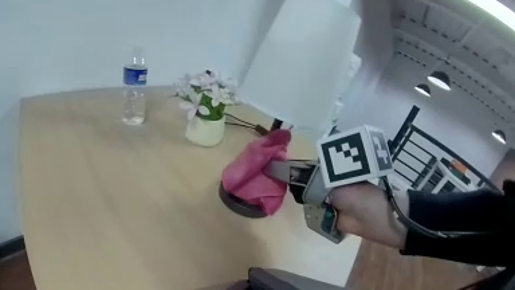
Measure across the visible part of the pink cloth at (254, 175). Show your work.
True span ~ 13.1 cm
Opposite edges: (253, 208), (257, 138)
Apparent span = sqrt((257 - 253)**2 + (208 - 138)**2) = 70 px
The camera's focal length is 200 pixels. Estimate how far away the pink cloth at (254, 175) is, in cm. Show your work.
Depth = focal length * true span / apparent span = 200 * 13.1 / 70 = 37.4 cm
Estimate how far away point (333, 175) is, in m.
0.24
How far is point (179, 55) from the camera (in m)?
0.88
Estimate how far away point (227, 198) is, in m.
0.40
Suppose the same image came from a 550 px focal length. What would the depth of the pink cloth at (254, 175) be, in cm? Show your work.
Depth = focal length * true span / apparent span = 550 * 13.1 / 70 = 102.9 cm
